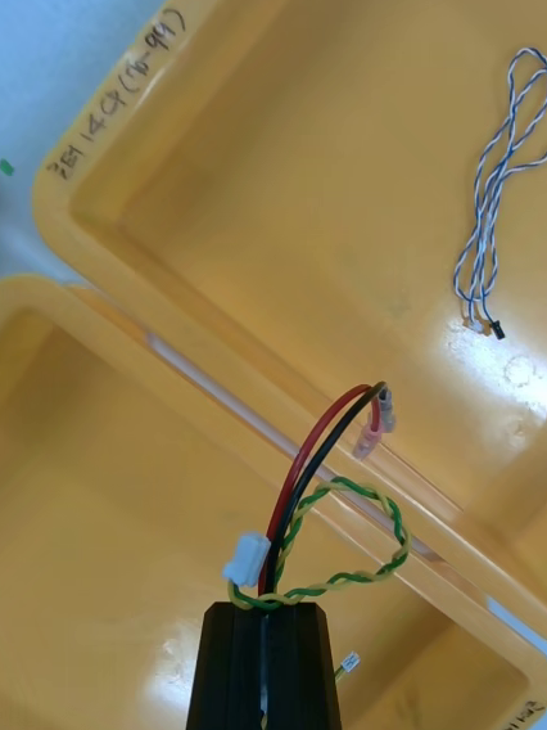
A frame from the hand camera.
I'd like to know which is nearer the camera: the point at (487, 195) or the point at (76, 165).
Answer:
Going with the point at (76, 165).
Give the 3D distance separating the point at (356, 109) and the point at (43, 640). A rough figure will do.
Answer:
About 36 centimetres, straight-line.
Which lies at a shorter distance from the camera: the point at (43, 640) or the point at (356, 109)?
Answer:
The point at (356, 109), it seems.
How far does the point at (496, 617) lie from the point of view of this shot? A rough figure will do.
Answer:
25 centimetres from the camera.
distance from camera to the point at (432, 116)? A rough figure will do.
Answer:
About 27 centimetres from the camera.
At what distance from the camera does the point at (254, 171) appear? A rough figure will do.
Answer:
About 27 centimetres.
